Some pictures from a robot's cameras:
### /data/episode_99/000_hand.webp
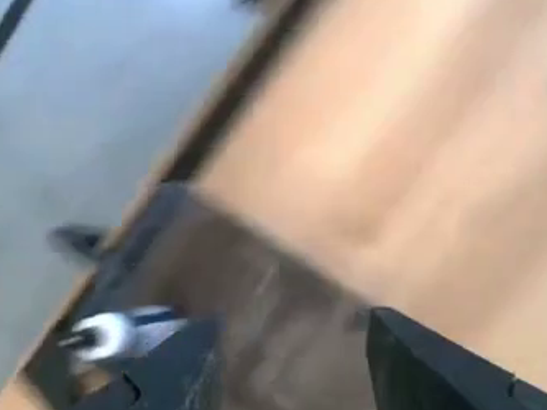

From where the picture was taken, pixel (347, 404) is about 14.6 in away.
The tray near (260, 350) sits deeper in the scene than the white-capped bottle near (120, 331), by 2.4 in.
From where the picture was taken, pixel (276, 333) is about 15.4 in away.
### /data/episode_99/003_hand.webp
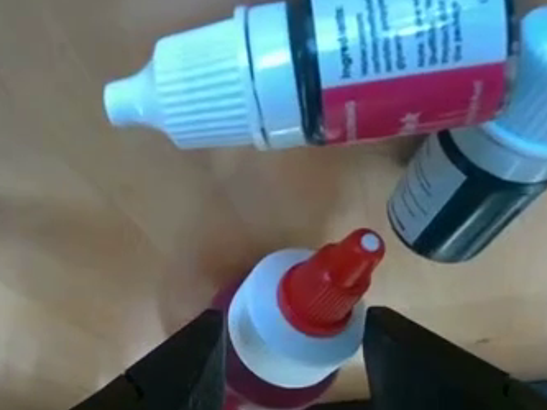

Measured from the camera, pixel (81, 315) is 5.7 in away.
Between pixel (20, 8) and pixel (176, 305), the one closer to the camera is pixel (20, 8).
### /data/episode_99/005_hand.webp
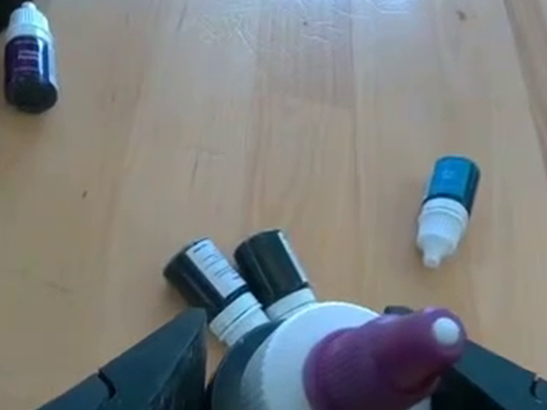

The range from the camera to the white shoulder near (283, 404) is 2.9 in.
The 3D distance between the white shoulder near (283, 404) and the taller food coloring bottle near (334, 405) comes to 0.3 in.
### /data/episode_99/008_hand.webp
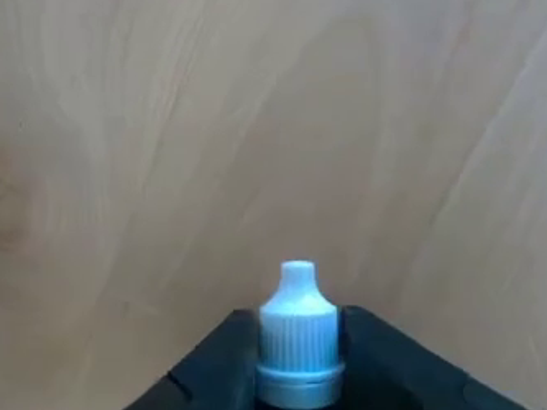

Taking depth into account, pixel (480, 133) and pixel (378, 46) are 1.0 in apart.
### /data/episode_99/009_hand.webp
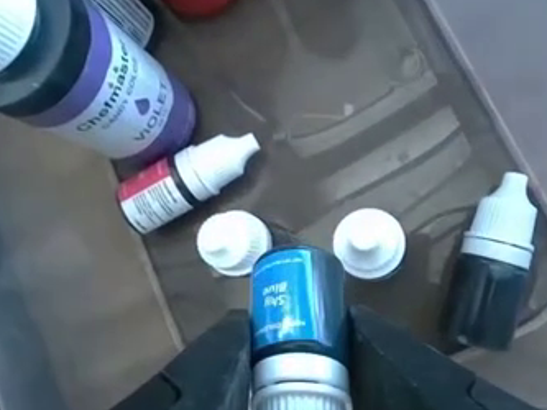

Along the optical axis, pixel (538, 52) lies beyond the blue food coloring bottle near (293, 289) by 2.8 in.
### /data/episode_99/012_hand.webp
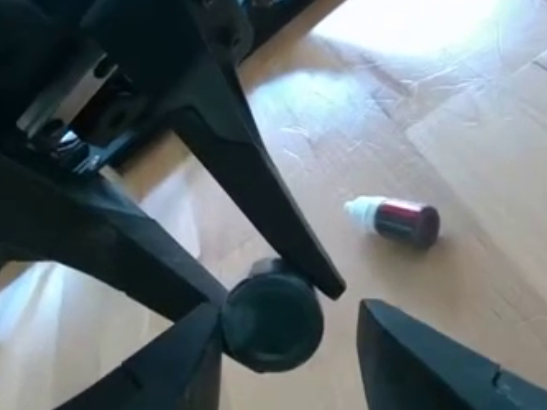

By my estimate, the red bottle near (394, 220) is 9.5 in from the camera.
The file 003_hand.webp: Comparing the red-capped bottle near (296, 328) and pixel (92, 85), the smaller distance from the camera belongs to pixel (92, 85).
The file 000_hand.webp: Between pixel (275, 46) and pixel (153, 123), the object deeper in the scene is pixel (153, 123).
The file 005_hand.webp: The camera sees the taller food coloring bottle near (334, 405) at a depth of 2.8 in.
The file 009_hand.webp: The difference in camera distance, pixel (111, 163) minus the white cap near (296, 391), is 4.2 in.
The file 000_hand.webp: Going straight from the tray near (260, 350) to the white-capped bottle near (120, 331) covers 4.3 in.
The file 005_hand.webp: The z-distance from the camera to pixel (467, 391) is 2.9 in.
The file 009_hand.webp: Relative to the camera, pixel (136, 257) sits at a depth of 7.4 in.
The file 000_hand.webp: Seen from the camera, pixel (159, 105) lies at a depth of 54.9 in.
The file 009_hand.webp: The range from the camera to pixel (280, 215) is 7.0 in.
